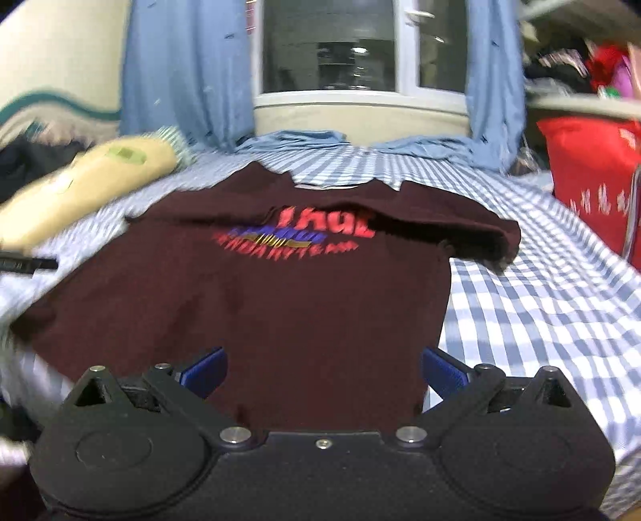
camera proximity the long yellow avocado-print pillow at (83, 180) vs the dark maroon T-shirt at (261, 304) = The dark maroon T-shirt.
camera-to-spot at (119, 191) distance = 73 centimetres.
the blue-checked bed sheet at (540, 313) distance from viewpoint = 27 centimetres.
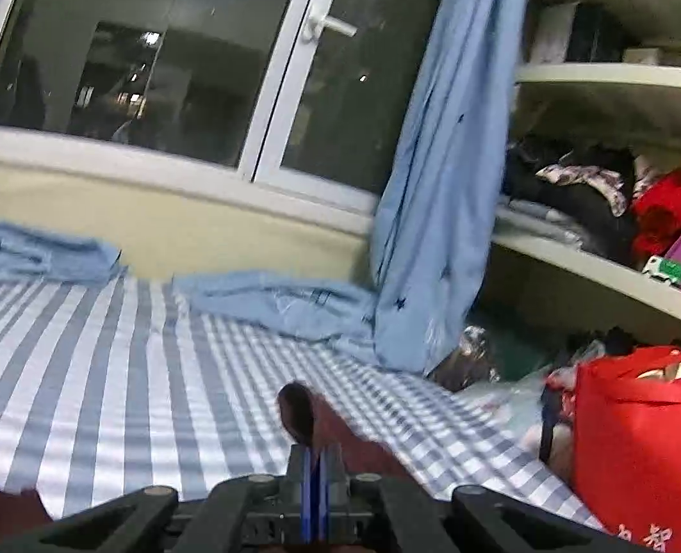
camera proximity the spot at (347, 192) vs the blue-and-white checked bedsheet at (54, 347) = The blue-and-white checked bedsheet at (54, 347).
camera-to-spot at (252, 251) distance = 125 centimetres.
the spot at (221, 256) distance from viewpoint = 122 centimetres.
